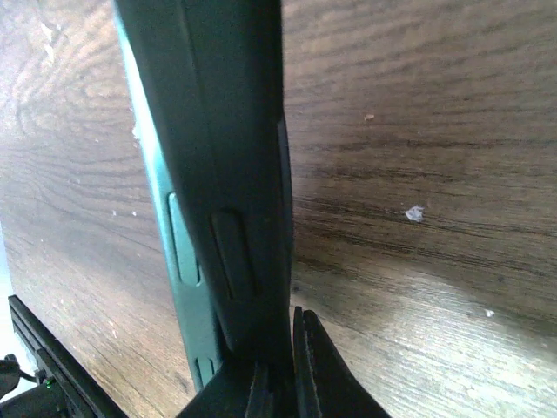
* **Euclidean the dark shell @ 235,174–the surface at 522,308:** 9.5 centimetres
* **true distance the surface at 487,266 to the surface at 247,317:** 7.7 centimetres
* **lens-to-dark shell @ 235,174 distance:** 3.9 centimetres
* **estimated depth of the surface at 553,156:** 8.3 centimetres
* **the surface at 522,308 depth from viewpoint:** 9.2 centimetres
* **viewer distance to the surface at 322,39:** 12.0 centimetres
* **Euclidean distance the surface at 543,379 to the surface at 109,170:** 26.6 centimetres
